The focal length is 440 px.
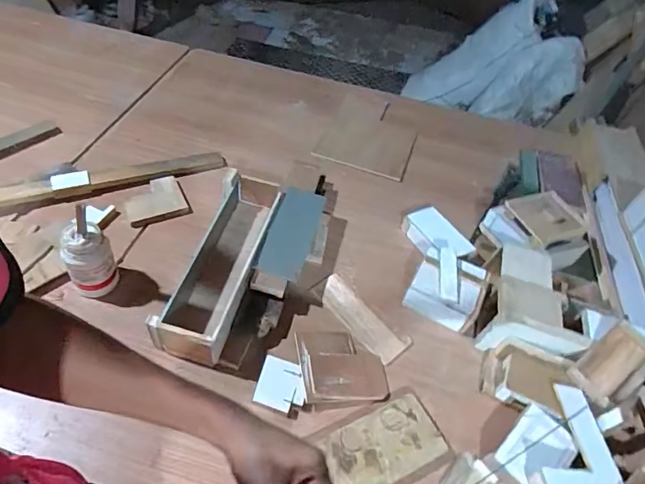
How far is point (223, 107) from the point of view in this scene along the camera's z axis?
1219 mm

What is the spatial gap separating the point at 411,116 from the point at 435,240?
0.46m

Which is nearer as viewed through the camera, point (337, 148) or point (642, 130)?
point (337, 148)

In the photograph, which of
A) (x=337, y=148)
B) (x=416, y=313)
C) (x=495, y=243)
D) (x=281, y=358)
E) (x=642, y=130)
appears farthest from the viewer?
(x=642, y=130)

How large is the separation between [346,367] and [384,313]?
0.15m

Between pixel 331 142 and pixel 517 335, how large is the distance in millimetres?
636

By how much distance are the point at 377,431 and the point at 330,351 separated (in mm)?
142

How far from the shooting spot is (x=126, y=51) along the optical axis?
1343 millimetres

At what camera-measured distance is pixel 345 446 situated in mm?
667

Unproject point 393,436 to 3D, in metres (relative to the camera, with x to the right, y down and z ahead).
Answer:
(0.102, 0.290, 0.687)

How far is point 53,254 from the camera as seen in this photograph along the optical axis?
2.623ft

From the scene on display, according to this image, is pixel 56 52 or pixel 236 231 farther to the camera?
pixel 56 52

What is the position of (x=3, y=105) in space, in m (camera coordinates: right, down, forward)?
(-0.864, -0.369, 1.089)

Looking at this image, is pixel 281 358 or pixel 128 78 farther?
pixel 128 78

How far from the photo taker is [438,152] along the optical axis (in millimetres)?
1177

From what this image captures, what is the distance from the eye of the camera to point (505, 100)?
2.35 metres

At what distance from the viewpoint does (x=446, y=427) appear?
0.72 meters

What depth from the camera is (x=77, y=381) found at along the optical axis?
0.36m

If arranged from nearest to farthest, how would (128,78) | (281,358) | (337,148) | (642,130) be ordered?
(281,358), (337,148), (128,78), (642,130)

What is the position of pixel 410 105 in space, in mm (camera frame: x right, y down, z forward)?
(252, -398, 1290)

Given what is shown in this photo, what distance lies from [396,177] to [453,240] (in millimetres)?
240

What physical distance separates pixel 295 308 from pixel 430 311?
247 millimetres

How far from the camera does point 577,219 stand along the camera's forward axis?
911mm
